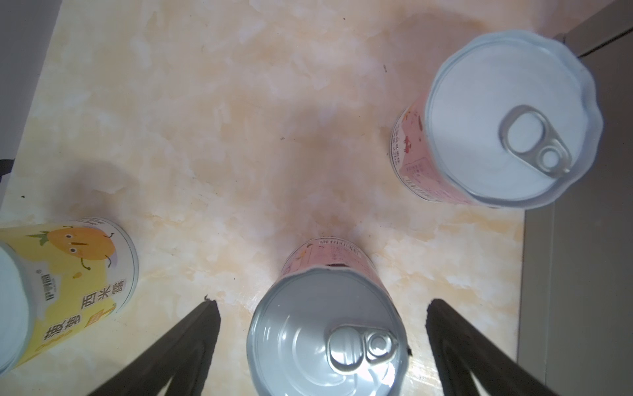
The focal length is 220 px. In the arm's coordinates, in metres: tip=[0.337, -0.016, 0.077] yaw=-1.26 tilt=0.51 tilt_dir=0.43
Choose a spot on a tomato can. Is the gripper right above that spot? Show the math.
Tomato can: at (326, 343)
Going straight down, the gripper lands at: (319, 306)
Error right in the picture ≈ 0.003 m
Error up in the picture ≈ -0.017 m
Picture right, in the arm's axes = (cos(yaw), sin(yaw)) = (cos(-1.26), sin(-1.26)) = (0.306, -0.952)
Picture up, in the arm's axes = (-sin(yaw), cos(yaw)) = (0.952, 0.306)
Move = error right · picture right + error up · picture up = 0.003 · (0.306, -0.952) + (-0.017) · (0.952, 0.306) = (-0.015, -0.008) m
Goal = tip + move = (0.337, -0.016) + (-0.015, -0.008) = (0.322, -0.024) m
Distance to move = √((-0.015)² + (-0.008)²) = 0.017 m
Lined up (within 0.02 m)? 0.017 < 0.02, so yes
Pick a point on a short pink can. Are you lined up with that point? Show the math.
Short pink can: at (495, 139)
Going straight down, the gripper lands at: (319, 306)
Error right in the picture ≈ 0.081 m
Error up in the picture ≈ 0.071 m
Picture right, in the arm's axes = (cos(yaw), sin(yaw)) = (cos(-1.26), sin(-1.26)) = (0.306, -0.952)
Picture up, in the arm's axes = (-sin(yaw), cos(yaw)) = (0.952, 0.306)
Move = error right · picture right + error up · picture up = 0.081 · (0.306, -0.952) + 0.071 · (0.952, 0.306) = (0.092, -0.055) m
Goal = tip + move = (0.337, -0.016) + (0.092, -0.055) = (0.429, -0.071) m
Distance to move = √(0.092² + (-0.055)²) = 0.107 m
Lined up (within 0.02 m)? 0.107 ≥ 0.02, so no
